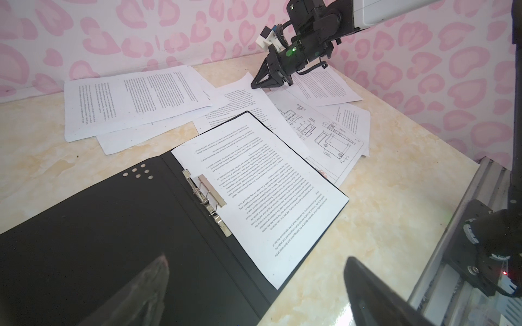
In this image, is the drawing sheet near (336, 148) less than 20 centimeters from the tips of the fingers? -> Nope
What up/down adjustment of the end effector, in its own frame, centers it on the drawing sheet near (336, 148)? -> Down by 8.2 centimeters
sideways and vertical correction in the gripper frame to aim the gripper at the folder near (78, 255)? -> Left by 23.1 centimeters / down by 12.5 centimeters
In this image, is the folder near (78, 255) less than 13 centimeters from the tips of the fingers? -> Nope
